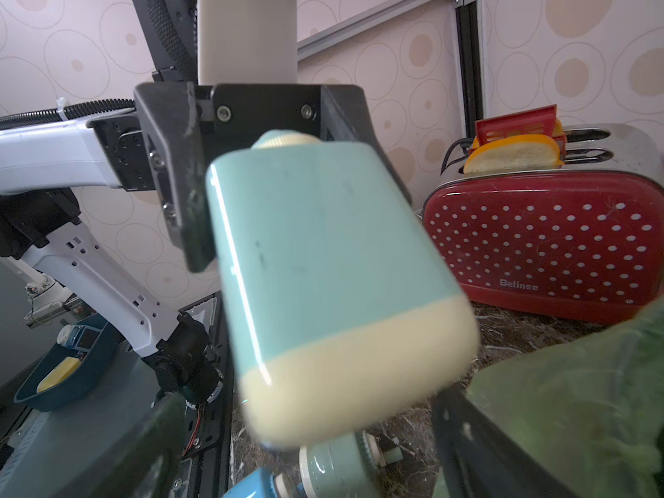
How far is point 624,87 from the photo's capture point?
0.460 metres

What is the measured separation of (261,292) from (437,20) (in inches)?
31.15

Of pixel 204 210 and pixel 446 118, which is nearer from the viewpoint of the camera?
pixel 204 210

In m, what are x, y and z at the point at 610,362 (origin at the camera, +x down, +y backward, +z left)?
(0.044, -0.126, -0.115)

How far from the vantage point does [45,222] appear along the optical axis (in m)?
0.306

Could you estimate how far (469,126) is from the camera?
2.433 ft

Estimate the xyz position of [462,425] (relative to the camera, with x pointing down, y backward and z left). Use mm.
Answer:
(46, -82, -36)

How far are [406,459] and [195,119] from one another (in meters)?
0.384

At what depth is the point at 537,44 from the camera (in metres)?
0.545

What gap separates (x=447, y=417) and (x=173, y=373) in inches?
17.34

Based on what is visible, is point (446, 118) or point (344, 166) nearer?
point (344, 166)

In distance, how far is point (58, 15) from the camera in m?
0.453

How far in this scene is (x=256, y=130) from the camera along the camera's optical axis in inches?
5.22

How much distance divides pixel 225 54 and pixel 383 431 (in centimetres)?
40.0

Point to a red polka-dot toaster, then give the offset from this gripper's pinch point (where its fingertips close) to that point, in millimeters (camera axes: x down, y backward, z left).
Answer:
(540,241), offset (-59, -266, -258)

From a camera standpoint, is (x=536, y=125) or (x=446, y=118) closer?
(x=536, y=125)

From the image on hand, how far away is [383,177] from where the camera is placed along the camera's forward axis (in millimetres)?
78

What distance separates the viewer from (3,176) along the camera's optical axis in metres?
0.246
